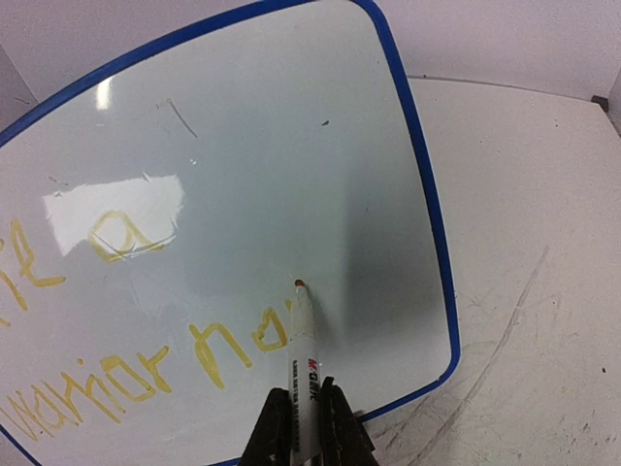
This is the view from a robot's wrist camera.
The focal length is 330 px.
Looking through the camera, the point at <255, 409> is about 15.5 cm away.
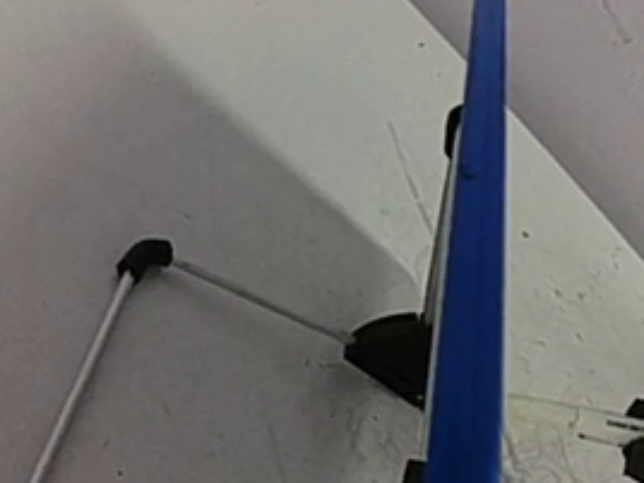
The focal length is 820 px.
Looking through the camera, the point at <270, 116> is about 44.5 cm away.
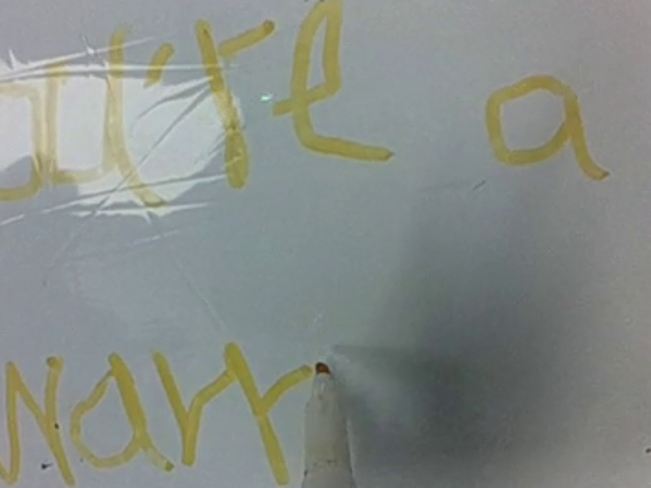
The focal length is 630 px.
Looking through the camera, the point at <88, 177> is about 13.4 cm away.
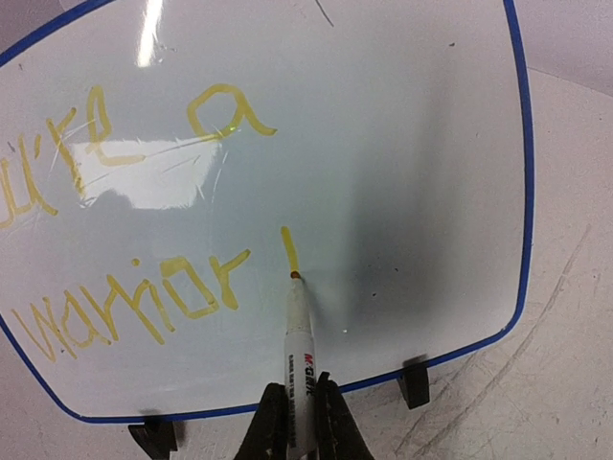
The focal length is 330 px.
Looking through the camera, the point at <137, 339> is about 14.3 cm away.
